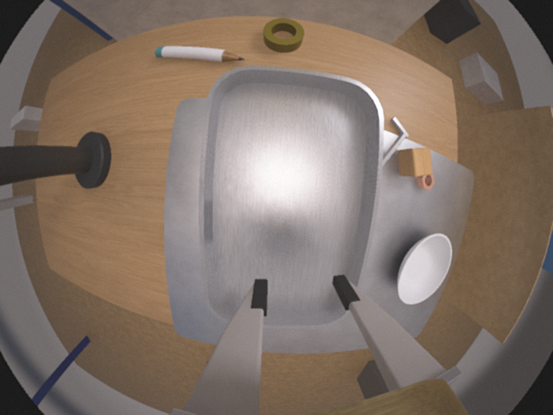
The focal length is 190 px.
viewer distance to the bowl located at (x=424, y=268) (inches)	10.0
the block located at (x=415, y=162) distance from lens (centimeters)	19.0
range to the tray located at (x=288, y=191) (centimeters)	22.4
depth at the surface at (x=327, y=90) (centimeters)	20.4
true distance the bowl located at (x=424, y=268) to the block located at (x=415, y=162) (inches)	7.6
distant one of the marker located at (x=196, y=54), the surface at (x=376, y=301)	surface at (x=376, y=301)
